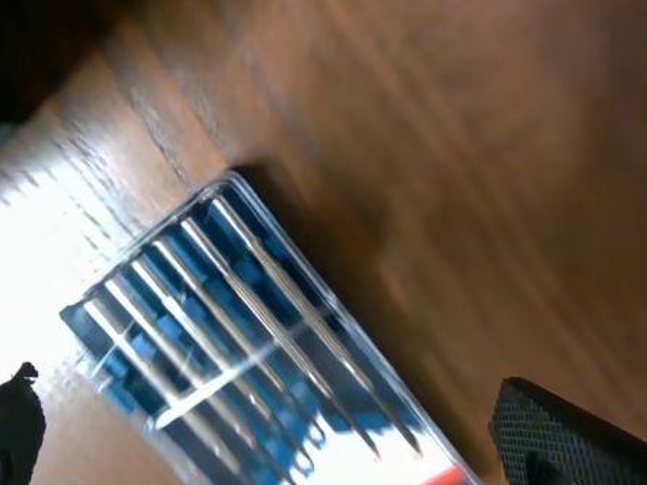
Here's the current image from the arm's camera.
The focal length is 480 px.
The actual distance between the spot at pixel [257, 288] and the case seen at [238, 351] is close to 2.1 cm.
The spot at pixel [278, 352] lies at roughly 14.3 cm from the camera.
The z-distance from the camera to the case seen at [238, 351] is 14.2 cm.
